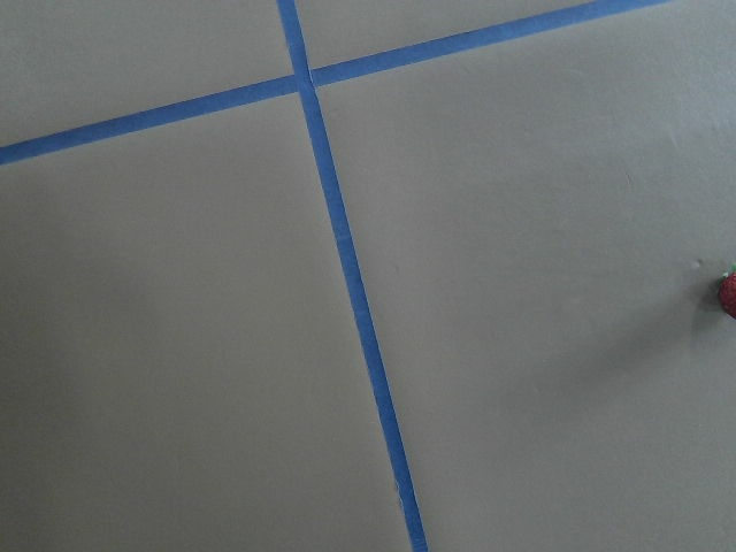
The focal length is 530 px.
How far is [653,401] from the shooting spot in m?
0.334

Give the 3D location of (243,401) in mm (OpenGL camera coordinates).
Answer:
(-77, -75, -328)

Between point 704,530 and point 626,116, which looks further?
point 704,530

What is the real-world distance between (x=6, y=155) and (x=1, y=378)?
0.134 metres

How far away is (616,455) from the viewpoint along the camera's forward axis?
13.26 inches

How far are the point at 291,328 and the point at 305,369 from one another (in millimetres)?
27

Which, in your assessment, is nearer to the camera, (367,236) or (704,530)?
(367,236)

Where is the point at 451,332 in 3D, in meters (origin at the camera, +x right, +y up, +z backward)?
(0.051, -0.033, -0.327)

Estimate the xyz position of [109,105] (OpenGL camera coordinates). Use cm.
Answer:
(-15.0, 10.1, -30.9)

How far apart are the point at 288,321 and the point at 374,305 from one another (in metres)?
0.053

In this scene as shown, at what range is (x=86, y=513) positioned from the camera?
33.3 cm

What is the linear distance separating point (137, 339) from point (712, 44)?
0.384 m

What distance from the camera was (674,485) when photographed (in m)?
0.340

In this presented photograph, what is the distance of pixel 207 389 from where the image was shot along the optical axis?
0.327 metres

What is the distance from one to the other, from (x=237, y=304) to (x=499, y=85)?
0.202m

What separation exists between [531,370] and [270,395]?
0.161 m

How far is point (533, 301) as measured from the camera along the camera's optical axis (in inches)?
12.83

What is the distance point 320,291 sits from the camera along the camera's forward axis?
32.2cm

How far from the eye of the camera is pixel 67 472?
0.330m

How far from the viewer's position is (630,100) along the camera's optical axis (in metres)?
0.315

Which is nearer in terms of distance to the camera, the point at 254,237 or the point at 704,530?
the point at 254,237
